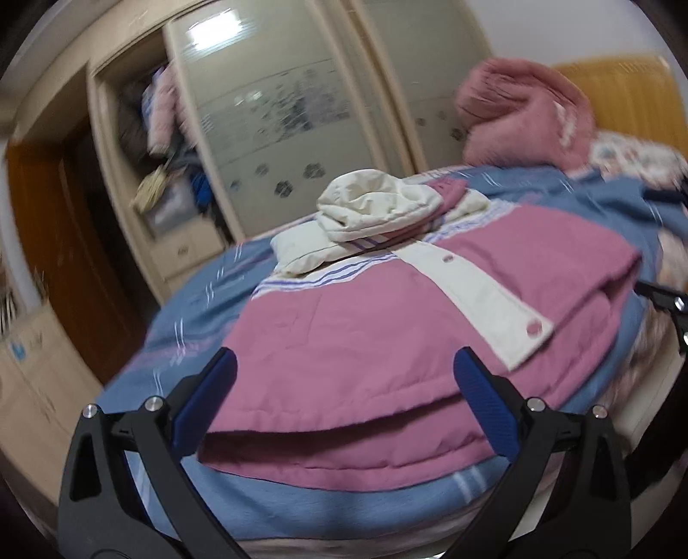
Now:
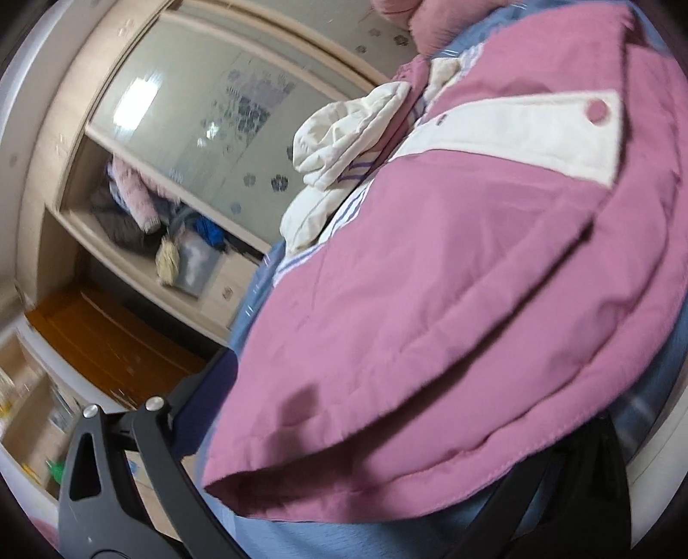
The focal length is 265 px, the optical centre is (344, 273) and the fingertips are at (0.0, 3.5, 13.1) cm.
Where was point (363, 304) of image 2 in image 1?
[351, 360]
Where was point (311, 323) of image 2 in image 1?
[304, 352]
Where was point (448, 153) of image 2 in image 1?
[438, 291]
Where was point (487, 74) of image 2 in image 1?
[497, 251]
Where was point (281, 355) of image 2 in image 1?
[270, 361]
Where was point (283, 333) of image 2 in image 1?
[270, 344]
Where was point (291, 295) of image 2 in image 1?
[280, 314]
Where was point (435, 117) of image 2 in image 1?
[444, 250]
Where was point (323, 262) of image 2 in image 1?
[317, 306]
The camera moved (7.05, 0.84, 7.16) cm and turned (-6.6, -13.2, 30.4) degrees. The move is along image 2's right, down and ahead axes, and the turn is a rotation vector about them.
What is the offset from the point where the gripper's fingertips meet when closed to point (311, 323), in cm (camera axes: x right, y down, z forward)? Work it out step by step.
Same point in image 1: (304, 352)
Lens distortion: small
Corrected for the turn = (304, 352) rotated by (6.6, 13.2, -30.4) degrees = (400, 315)
Shift in x = 400 − 311 = 89 px
Pixels from centre = 400 − 344 = 56 px
Depth = (focal length × move right − pixels from centre × move ahead) / shift = (265 × 7.05 − 56 × 7.16) / 89 = (1868.25 − 400.96) / 89 = 1467.29 / 89 = 16.5 cm
Right of the camera = (x − centre x) × depth / focal length = (311 − 344) × 16.5 / 265 = -2.1 cm
Down from the camera = (y − centre y) × depth / focal length = (323 − 273) × 16.5 / 265 = 3.1 cm
From the fingertips = (right, down, depth) − fingertips = (-2.1, 3.1, 16.5) − (0.0, 3.5, 13.1) = (-2.1, -0.4, 3.4) cm
Between the fingers? no
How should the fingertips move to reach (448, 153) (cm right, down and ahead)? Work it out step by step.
Same point in image 1: (438, 291)
Lens distortion: too large to triangulate
Estimated depth ≈ 16.4 cm
Right of the camera ≈ 7.4 cm
Down from the camera ≈ -8.5 cm
From the fingertips = (right, down, depth) − fingertips = (7.4, -8.5, 16.4) − (0.0, 3.5, 13.1) = (7.4, -12.0, 3.3) cm
Between the fingers? no
